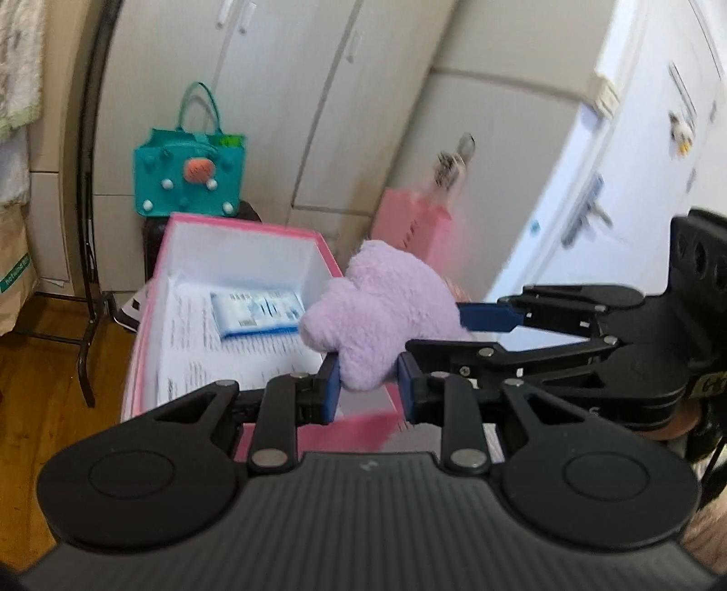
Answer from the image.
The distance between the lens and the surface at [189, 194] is 78.1 centimetres.
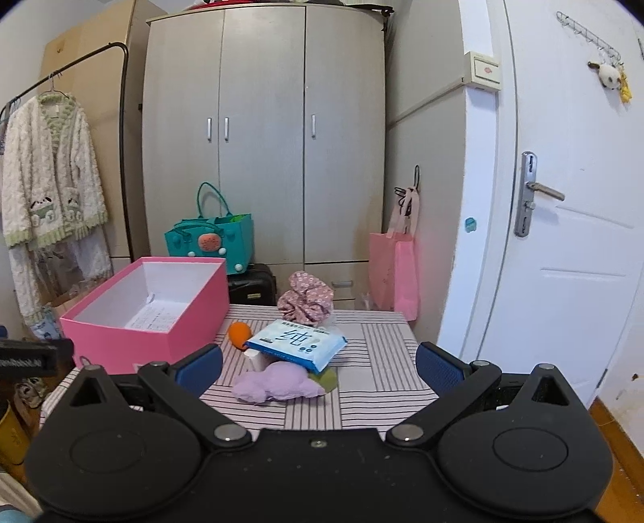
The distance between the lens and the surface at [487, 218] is 64.4 centimetres.
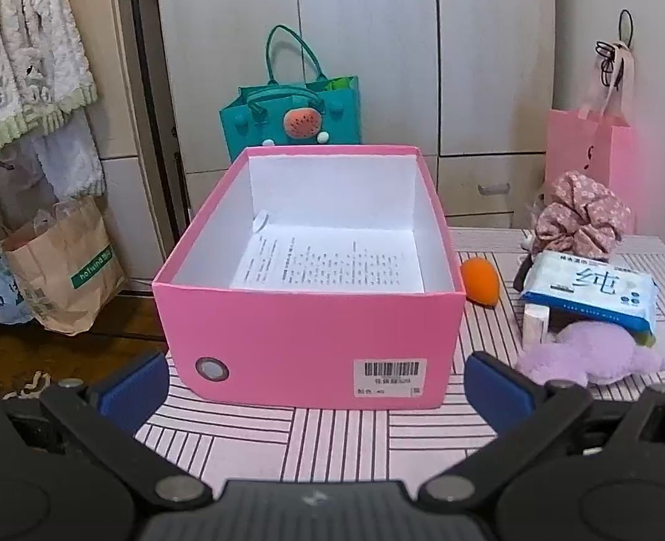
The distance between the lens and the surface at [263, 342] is 30.3 centimetres.
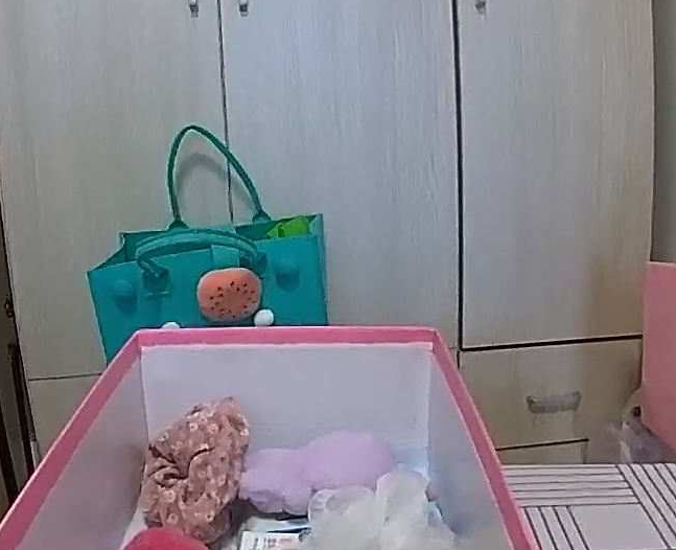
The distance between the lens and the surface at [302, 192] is 117.5 centimetres.
